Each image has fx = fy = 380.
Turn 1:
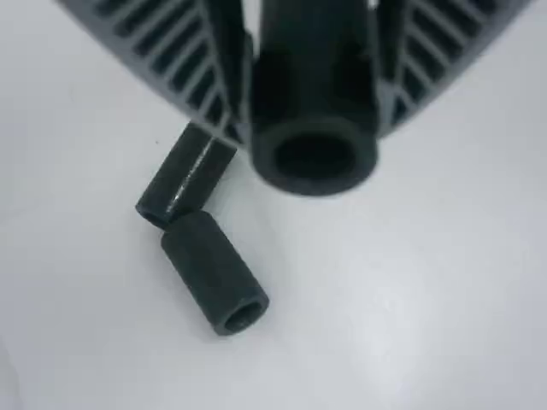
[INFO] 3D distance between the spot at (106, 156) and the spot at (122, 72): 1.9 in
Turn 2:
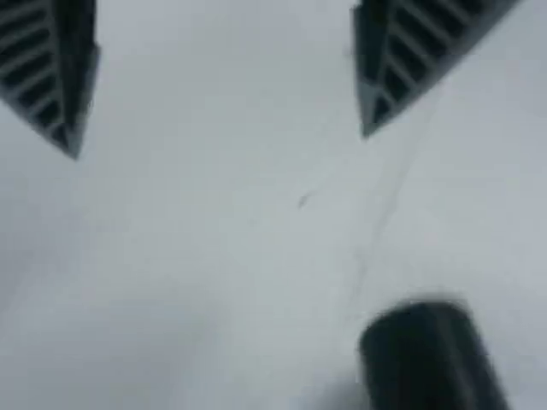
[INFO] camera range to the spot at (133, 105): 5.7 in
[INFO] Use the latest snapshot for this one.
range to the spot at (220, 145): 5.9 in
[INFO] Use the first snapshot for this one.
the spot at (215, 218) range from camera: 9.1 in
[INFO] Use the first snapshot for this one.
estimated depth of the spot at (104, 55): 7.8 in
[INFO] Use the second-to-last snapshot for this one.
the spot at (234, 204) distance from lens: 9.0 in
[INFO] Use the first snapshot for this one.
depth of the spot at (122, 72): 7.9 in
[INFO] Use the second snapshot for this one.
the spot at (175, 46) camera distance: 5.0 in
